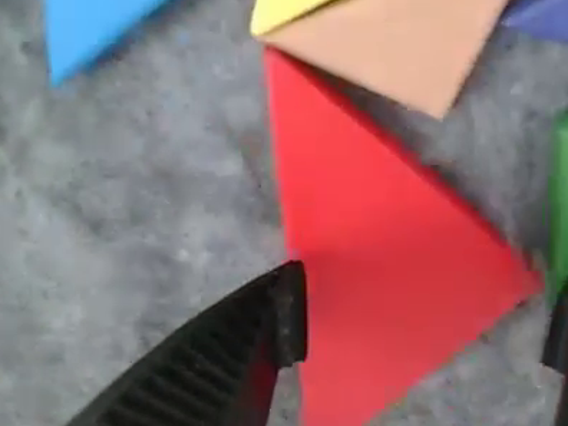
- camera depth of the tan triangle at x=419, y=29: 11.6cm
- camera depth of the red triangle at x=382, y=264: 14.3cm
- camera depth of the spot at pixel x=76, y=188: 14.3cm
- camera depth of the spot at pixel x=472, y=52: 11.8cm
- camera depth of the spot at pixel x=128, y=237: 14.8cm
